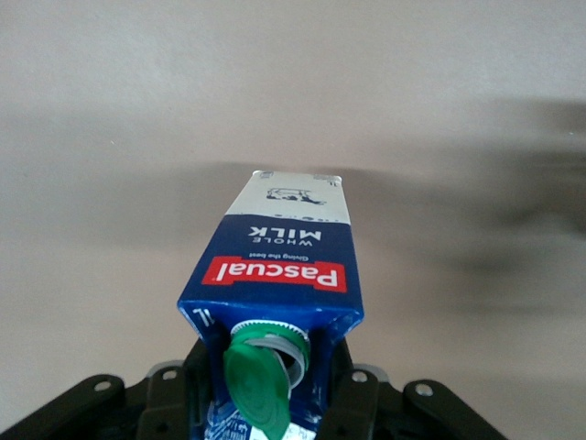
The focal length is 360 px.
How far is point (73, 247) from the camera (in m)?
0.46
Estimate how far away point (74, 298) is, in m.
0.49
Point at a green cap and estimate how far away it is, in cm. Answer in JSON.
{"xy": [255, 371], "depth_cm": 11.9}
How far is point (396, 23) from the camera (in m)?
0.36
